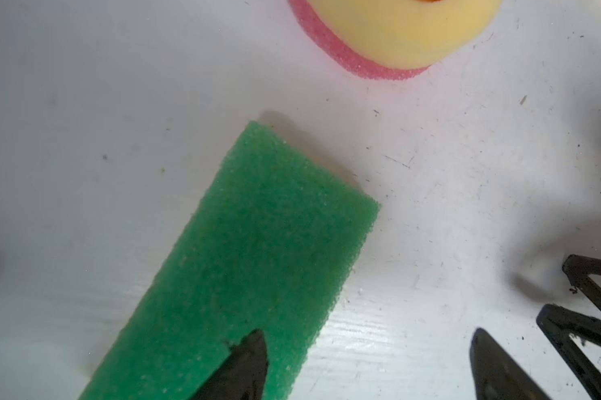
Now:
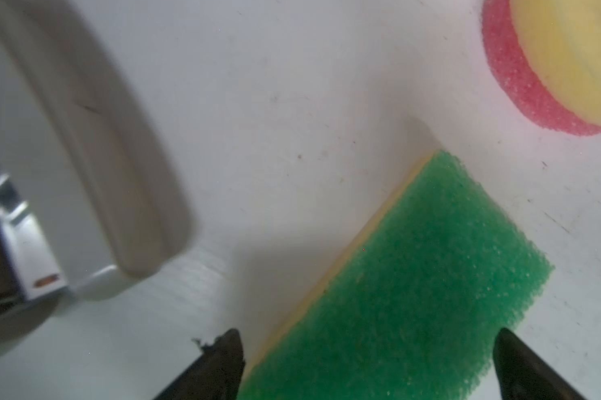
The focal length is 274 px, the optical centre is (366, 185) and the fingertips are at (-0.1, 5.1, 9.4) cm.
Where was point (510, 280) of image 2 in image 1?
[343, 225]
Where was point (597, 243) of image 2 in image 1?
[436, 171]
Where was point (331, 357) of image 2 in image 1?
[173, 339]
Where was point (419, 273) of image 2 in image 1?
[250, 240]
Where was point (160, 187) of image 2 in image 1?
out of view
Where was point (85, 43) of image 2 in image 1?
out of view
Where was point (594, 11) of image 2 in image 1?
out of view
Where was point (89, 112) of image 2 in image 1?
out of view
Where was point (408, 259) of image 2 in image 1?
[236, 231]
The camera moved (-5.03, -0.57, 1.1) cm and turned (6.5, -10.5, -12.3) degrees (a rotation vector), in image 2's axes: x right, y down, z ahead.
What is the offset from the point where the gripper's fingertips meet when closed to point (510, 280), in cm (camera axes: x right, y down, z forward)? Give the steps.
Same point in image 1: (343, 225)
Lens distortion: small
With the camera's turn undone = (343, 225) rotated by (-6.5, 10.5, 12.3) degrees = (381, 257)
Shift in x = 381 - 510 = -129 px
Pixels from centre = 381 - 366 = 15 px
Depth = (focal length × move right - pixels from centre × move ahead) / shift = (274 × (-5.03) - 15 × 1.1) / (-129) = (-1378.22 - 16.5) / (-129) = -1394.72 / (-129) = 10.8 cm
Right of the camera ≈ 5.6 cm
Down from the camera ≈ 3.5 cm
Offset = (right, down, depth) - fingertips = (5.6, 3.5, 10.8) - (-0.1, 5.1, 9.4) = (5.7, -1.6, 1.4) cm
If I closed now, would that point be between the fingertips? no
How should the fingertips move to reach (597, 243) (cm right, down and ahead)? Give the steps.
Same point in image 1: (436, 171)
Lens distortion: small
With the camera's turn undone = (436, 171) rotated by (-6.5, 10.5, 12.3) degrees = (491, 224)
Shift in x = 491 - 597 = -106 px
Pixels from centre = 491 - 366 = 125 px
Depth = (focal length × move right - pixels from centre × move ahead) / shift = (274 × (-5.03) - 125 × 1.1) / (-106) = (-1378.22 - 137.5) / (-106) = -1515.72 / (-106) = 14.3 cm
Right of the camera ≈ 12.1 cm
Down from the camera ≈ 2.8 cm
Offset = (right, down, depth) - fingertips = (12.1, 2.8, 14.3) - (-0.1, 5.1, 9.4) = (12.2, -2.3, 4.9) cm
If I closed now, would that point be between the fingertips? no
